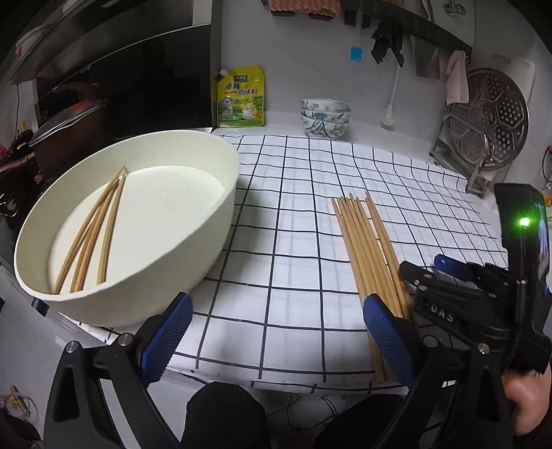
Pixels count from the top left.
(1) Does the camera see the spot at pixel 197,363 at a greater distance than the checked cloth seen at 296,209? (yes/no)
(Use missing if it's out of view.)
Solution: No.
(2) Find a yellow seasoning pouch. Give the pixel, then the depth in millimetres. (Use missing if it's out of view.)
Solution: 240,97, 506 millimeters
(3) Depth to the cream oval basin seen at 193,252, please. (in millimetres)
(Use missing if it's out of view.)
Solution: The cream oval basin seen at 193,252 appears at a camera distance of 141 millimeters.
